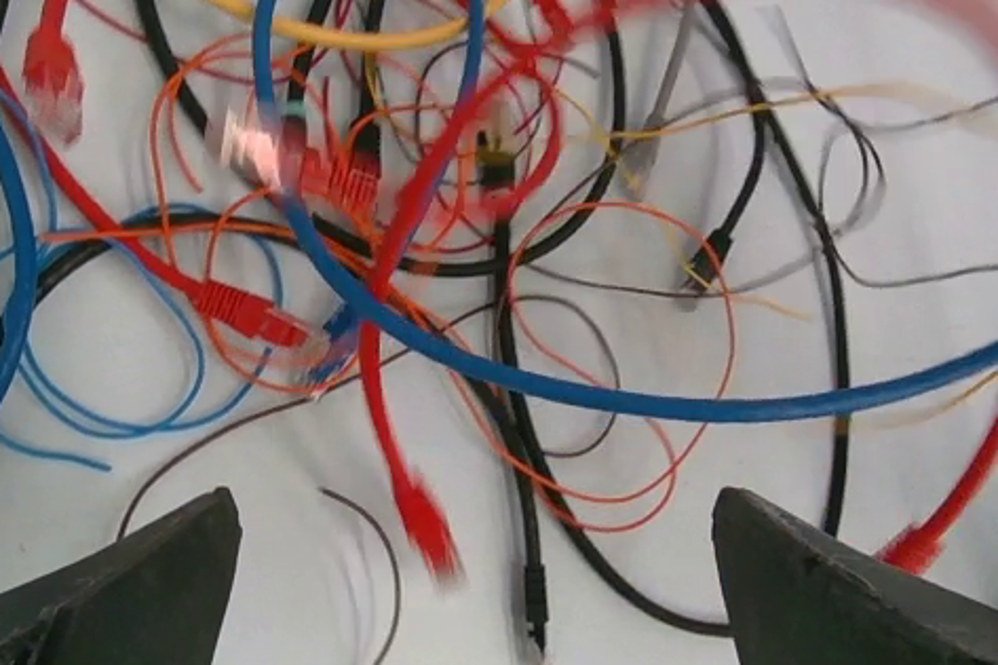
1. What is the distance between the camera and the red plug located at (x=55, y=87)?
Roughly 26.5cm
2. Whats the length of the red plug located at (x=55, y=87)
Roughly 3.4cm
